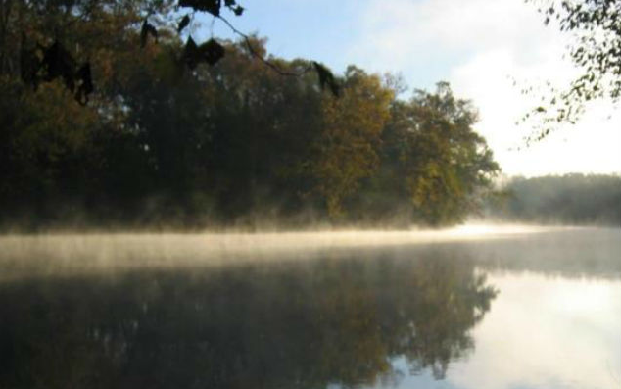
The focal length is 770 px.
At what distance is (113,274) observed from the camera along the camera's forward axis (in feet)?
66.9

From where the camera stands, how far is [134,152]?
43.1 meters

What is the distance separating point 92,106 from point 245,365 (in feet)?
103

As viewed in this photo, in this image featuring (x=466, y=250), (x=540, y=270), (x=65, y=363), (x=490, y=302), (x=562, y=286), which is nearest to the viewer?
(x=65, y=363)

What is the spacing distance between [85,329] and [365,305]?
513 centimetres

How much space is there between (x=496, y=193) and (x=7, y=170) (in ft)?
133

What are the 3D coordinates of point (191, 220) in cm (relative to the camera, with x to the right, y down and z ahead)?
(-672, 149, 4376)

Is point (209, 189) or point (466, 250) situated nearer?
point (466, 250)

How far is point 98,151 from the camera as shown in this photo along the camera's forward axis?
4142 cm

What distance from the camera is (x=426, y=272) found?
21.1 m

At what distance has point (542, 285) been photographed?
58.4 ft

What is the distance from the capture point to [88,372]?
8176 millimetres

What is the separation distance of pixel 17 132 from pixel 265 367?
1050 inches

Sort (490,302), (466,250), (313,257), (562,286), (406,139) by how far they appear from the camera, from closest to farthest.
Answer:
1. (490,302)
2. (562,286)
3. (313,257)
4. (466,250)
5. (406,139)

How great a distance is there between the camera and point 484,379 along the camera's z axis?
25.4 ft

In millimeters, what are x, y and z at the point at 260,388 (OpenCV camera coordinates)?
(-484, 1860, 7428)

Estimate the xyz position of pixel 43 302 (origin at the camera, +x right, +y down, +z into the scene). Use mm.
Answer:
(-4868, 1965, 14132)

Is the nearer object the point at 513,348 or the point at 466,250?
the point at 513,348

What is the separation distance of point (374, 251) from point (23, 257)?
13.8 m

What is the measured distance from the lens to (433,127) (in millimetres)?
53955

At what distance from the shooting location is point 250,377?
7.96 meters

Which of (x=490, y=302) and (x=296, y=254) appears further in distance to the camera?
(x=296, y=254)

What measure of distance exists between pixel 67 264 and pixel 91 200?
17383 millimetres
